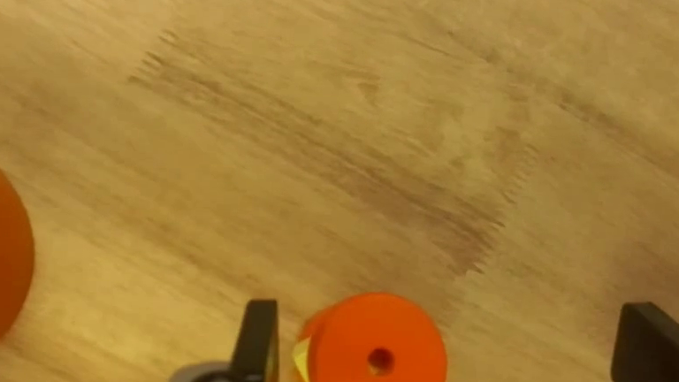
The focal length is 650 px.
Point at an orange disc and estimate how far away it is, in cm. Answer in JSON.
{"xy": [376, 355], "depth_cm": 16.9}
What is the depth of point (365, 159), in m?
0.224
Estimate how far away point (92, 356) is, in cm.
19.8
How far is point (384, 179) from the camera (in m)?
0.225
